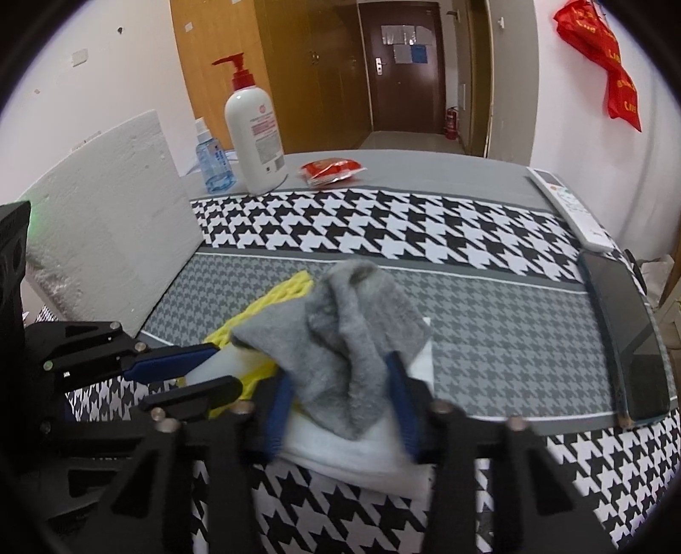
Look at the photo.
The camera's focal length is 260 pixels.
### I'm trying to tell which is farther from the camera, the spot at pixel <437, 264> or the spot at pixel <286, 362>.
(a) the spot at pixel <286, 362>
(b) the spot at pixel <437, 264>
b

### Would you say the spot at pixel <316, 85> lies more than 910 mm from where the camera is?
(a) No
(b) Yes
b

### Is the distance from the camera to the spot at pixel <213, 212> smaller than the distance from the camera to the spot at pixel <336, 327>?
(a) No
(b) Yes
a

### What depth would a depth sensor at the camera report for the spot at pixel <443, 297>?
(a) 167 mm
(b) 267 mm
a

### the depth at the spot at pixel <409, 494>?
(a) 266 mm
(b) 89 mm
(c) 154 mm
b

